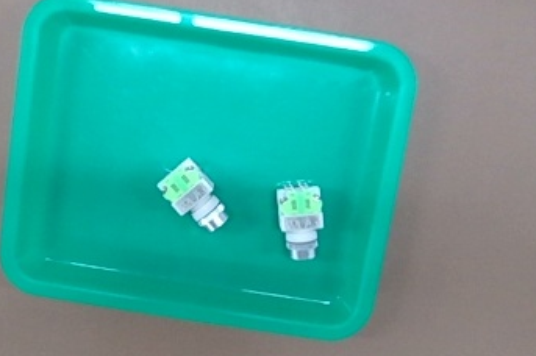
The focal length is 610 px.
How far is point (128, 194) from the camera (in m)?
0.551
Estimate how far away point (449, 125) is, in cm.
53.6
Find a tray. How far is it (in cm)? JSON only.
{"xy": [130, 86], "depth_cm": 53.8}
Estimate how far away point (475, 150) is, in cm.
53.8
